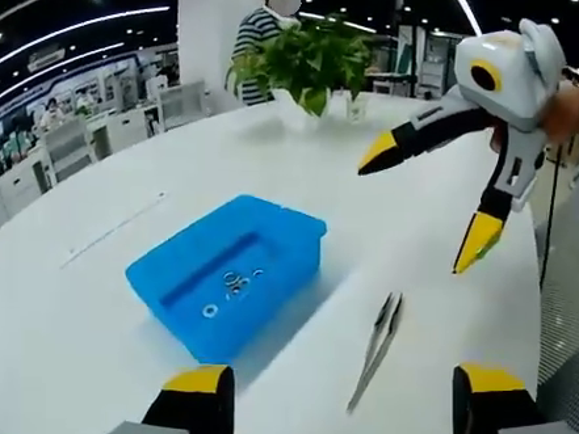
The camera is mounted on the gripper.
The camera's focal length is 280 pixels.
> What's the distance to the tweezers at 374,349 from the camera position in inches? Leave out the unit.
7.7
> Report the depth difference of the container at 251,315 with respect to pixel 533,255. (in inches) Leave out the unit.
-2.0
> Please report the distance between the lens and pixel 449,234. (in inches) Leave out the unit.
12.6
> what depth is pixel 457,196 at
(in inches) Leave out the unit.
16.0
